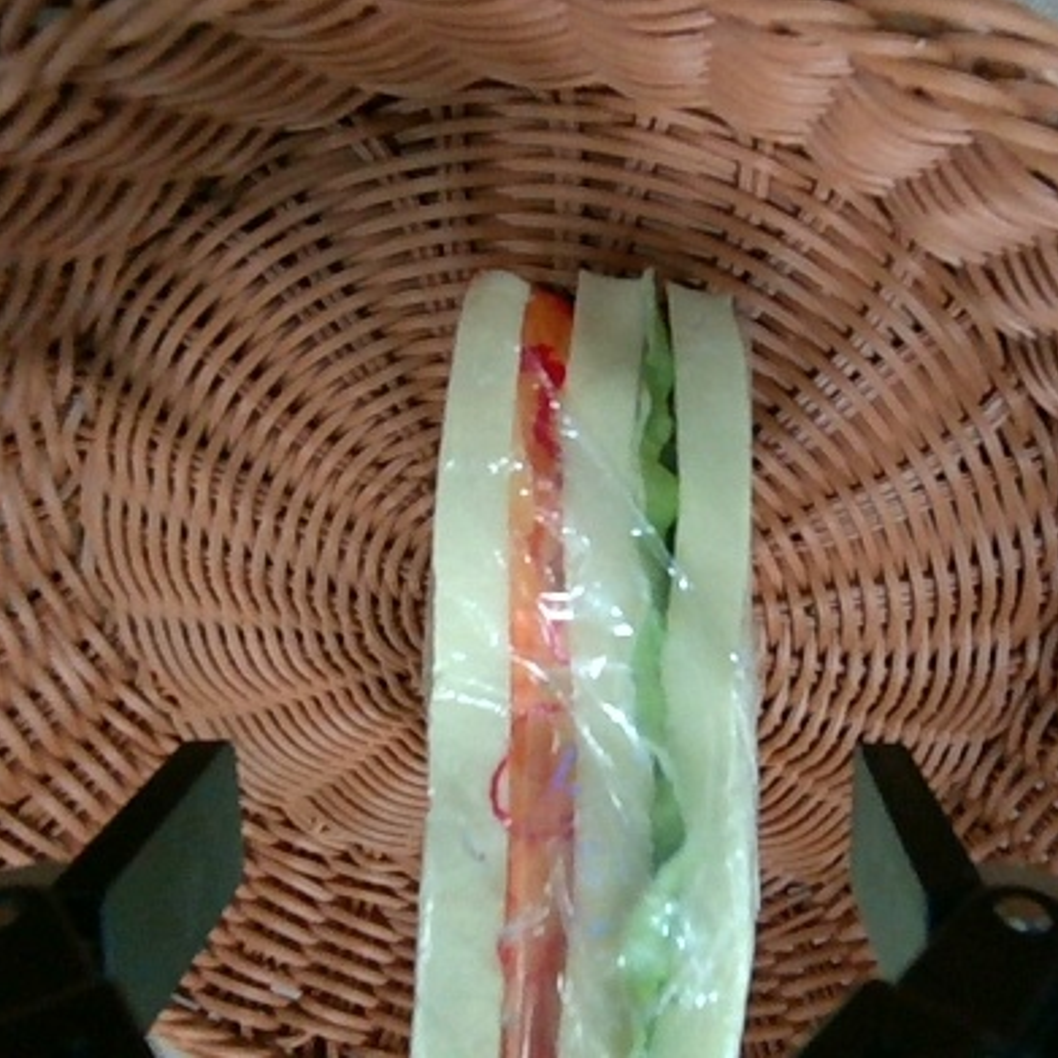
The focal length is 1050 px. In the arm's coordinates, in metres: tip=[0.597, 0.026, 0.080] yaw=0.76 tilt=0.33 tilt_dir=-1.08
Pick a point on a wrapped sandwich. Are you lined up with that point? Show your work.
Wrapped sandwich: at (591, 680)
Where the gripper would land: (554, 758)
Offset right in the picture ~ 0.006 m
Offset up in the picture ~ 0.014 m
Picture right, in the arm's axes = (cos(yaw), sin(yaw)) = (cos(0.76), sin(0.76)) = (0.725, 0.689)
Picture up, in the arm's axes = (-sin(yaw), cos(yaw)) = (-0.689, 0.725)
Move = offset right * picture right + offset up * picture up = 0.006 * (0.725, 0.689) + 0.014 * (-0.689, 0.725) = (-0.005, 0.014) m
New position = tip + move = (0.597, 0.026) + (-0.005, 0.014) = (0.592, 0.040) m
Distance to move = sqrt((-0.005)**2 + 0.014**2) = 0.015 m
Lined up (within 0.02 m)? 0.015 < 0.02, so yes
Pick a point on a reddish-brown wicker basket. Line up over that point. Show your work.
Reddish-brown wicker basket: at (169, 299)
Where the gripper would land: (554, 758)
Offset right in the picture ~ -0.085 m
Offset up in the picture ~ 0.049 m
Picture right, in the arm's axes = (cos(yaw), sin(yaw)) = (cos(0.76), sin(0.76)) = (0.725, 0.689)
Picture up, in the arm's axes = (-sin(yaw), cos(yaw)) = (-0.689, 0.725)
Move = offset right * picture right + offset up * picture up = -0.085 * (0.725, 0.689) + 0.049 * (-0.689, 0.725) = (-0.095, -0.023) m
New position = tip + move = (0.597, 0.026) + (-0.095, -0.023) = (0.502, 0.003) m
Distance to move = sqrt((-0.095)**2 + (-0.023)**2) = 0.098 m
Already lined up (within 0.02 m)? 0.098 >= 0.02, so no
